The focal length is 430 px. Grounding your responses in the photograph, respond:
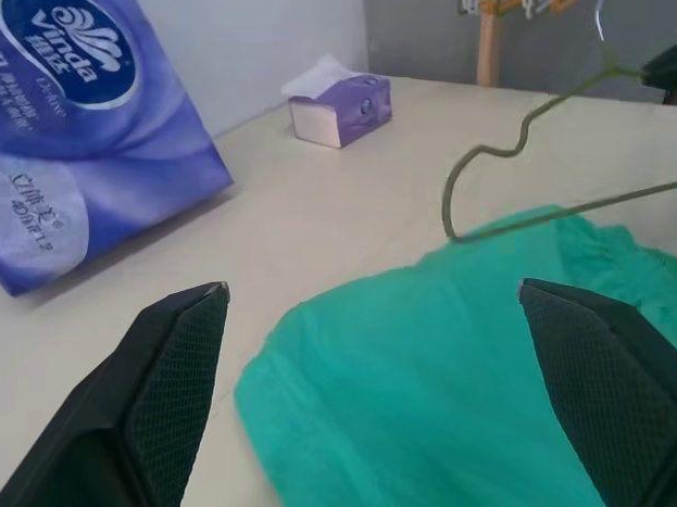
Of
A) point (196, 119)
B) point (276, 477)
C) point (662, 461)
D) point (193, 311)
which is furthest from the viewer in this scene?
point (196, 119)

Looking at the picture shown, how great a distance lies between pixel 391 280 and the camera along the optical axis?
328mm

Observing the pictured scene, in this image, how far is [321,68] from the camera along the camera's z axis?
607 millimetres

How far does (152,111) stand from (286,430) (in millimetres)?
343

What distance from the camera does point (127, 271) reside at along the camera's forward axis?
410 millimetres

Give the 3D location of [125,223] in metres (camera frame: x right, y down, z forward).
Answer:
(-0.202, -0.029, 0.406)

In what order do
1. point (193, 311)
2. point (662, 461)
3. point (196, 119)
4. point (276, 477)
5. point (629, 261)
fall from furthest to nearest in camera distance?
point (196, 119) > point (629, 261) > point (276, 477) > point (193, 311) > point (662, 461)

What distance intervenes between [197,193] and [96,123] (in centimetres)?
11.2

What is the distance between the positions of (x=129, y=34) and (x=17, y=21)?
0.292 feet

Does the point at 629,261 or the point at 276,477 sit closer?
the point at 276,477

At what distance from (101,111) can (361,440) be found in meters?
0.37

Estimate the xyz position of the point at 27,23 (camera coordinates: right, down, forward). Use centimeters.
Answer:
(-26.6, -19.8, 36.4)

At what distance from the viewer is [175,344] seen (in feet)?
0.24

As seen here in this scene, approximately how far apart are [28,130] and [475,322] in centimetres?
39.2

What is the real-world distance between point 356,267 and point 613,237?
0.669 feet

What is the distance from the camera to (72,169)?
0.38 meters

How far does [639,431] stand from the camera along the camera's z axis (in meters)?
0.06

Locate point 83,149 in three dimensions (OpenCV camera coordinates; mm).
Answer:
(-231, -94, 385)

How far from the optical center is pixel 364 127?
0.59 meters

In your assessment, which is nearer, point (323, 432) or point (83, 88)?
point (323, 432)

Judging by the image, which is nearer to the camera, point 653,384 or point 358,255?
point 653,384

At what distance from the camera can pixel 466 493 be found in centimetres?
20.2

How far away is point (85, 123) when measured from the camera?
0.39 metres
